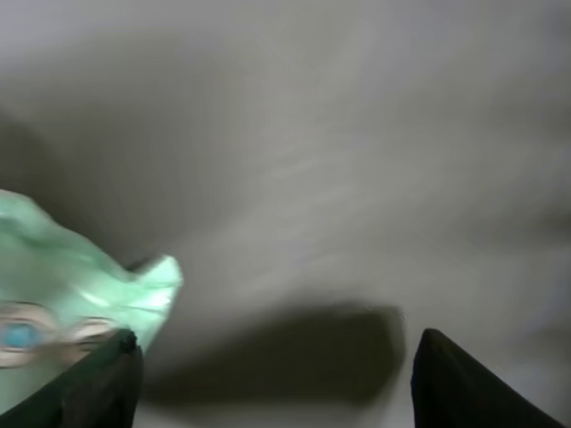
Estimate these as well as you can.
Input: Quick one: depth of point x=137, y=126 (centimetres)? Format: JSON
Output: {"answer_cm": 9.8}
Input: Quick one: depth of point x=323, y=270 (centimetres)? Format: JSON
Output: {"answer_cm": 10.6}
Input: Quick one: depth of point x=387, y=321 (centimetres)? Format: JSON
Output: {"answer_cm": 10.9}
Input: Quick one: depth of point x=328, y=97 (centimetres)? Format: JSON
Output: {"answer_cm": 10.6}
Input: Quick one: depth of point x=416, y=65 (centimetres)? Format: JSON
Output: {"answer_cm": 11.1}
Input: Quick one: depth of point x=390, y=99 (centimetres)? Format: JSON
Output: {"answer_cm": 10.9}
